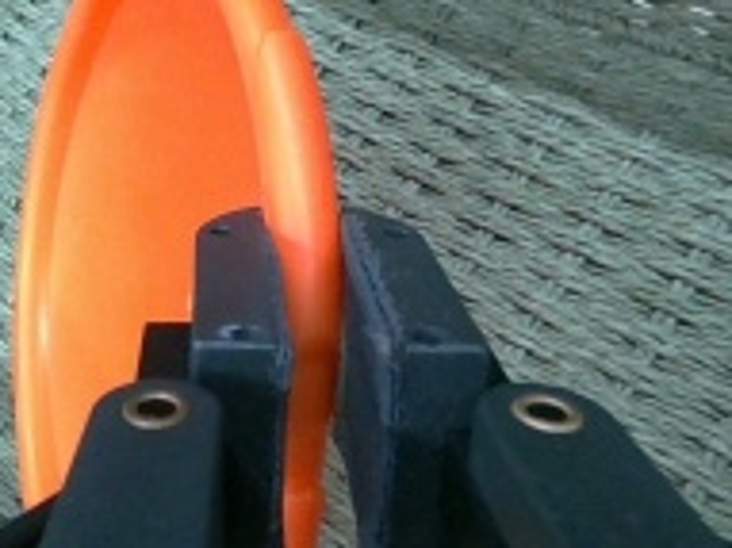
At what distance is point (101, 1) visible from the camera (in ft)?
0.619

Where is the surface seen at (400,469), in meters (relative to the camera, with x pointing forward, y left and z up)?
(0.079, -0.003, -0.018)

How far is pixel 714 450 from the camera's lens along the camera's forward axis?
228 mm

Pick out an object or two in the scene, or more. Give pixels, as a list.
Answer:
- orange plate [155,159]

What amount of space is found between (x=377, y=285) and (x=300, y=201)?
1.4cm

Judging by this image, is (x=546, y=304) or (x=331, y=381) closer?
(x=331, y=381)

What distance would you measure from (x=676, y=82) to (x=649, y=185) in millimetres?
34

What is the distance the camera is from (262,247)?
93mm

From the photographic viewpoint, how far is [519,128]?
262 millimetres

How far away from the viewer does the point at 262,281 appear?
0.086 m

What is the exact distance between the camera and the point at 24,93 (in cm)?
30.0

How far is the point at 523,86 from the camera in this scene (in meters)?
0.266

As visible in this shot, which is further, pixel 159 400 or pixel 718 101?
pixel 718 101

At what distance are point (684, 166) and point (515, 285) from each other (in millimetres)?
57

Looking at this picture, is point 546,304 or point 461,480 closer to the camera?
point 461,480

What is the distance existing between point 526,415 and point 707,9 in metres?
0.202

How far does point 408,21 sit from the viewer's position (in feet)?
0.920

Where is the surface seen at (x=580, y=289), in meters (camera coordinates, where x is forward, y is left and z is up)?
(0.245, -0.058, -0.004)
